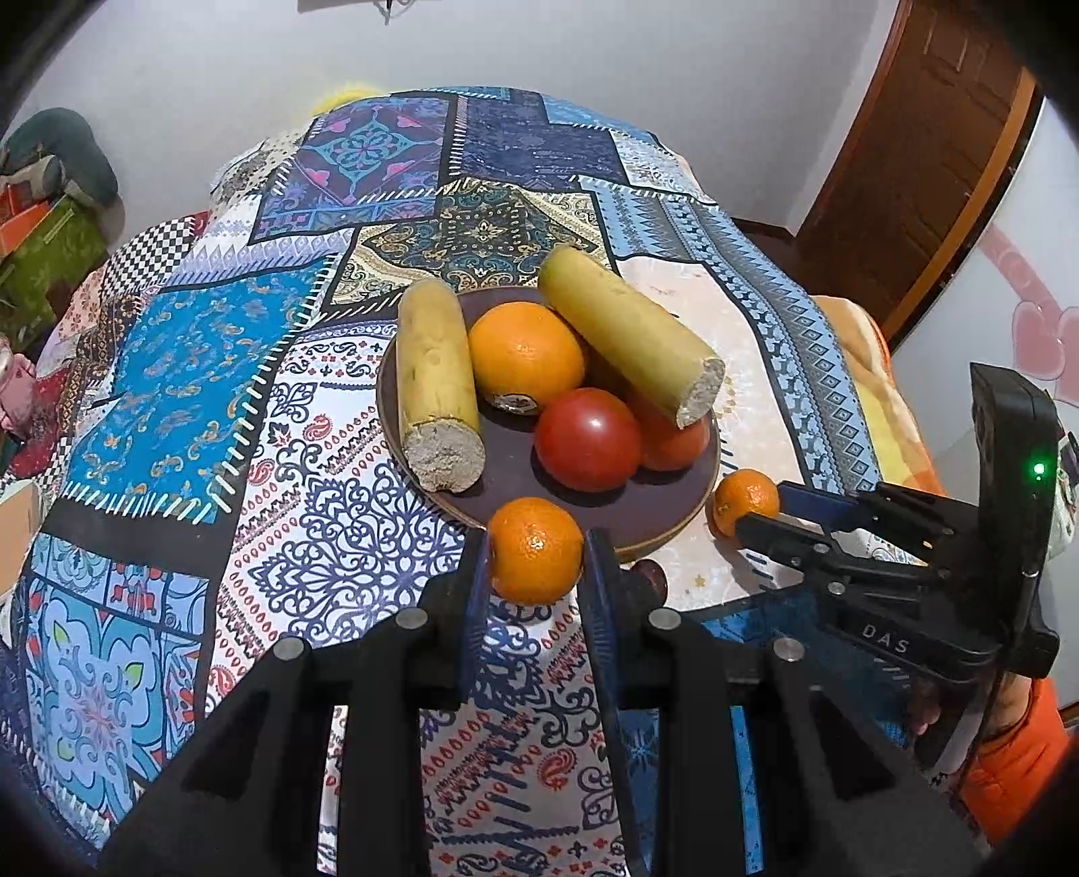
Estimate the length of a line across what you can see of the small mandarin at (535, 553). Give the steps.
Actual size: about 3.4 cm
Edge pixels: (535, 497), (535, 606)
Size in the image = 606 - 497 = 109 px
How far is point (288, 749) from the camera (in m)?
0.041
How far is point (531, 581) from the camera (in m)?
0.118
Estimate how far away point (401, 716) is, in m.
0.052
